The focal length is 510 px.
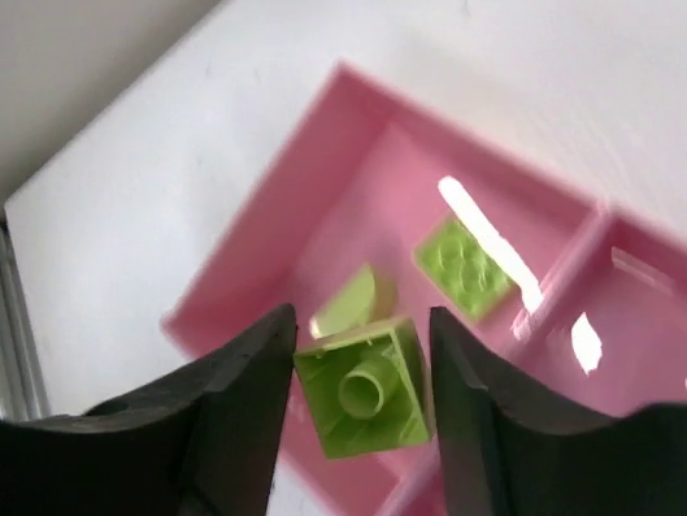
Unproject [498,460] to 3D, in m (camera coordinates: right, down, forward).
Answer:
(0.018, 0.024, 0.059)

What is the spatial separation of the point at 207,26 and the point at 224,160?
0.125m

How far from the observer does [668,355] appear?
0.224m

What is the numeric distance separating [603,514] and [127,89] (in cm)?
51.0

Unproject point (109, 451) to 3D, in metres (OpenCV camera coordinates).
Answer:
(-0.022, 0.019, 0.050)

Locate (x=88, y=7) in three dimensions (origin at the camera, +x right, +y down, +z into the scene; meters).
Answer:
(-0.194, -0.192, 0.398)

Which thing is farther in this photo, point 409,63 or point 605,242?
point 409,63

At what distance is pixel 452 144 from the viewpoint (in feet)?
0.856

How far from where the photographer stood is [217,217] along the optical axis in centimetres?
37.0

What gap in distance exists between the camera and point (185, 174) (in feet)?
1.293

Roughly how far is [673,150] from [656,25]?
0.237 feet

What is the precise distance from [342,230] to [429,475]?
0.505 ft

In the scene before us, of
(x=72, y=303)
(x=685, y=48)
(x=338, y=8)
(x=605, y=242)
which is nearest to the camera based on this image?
(x=605, y=242)

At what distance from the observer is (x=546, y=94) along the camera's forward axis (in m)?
0.278

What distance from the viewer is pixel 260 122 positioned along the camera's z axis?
0.370m

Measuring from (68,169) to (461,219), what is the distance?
0.361 metres

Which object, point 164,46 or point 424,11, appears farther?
point 164,46

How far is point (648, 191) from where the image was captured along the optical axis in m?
0.244

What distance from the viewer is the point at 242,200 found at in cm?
36.3

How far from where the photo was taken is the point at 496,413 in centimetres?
7.0

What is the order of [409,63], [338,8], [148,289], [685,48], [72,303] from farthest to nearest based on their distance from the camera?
[72,303]
[148,289]
[338,8]
[409,63]
[685,48]

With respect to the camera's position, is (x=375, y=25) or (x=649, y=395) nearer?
(x=649, y=395)

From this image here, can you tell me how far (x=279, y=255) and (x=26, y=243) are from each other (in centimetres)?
28.8
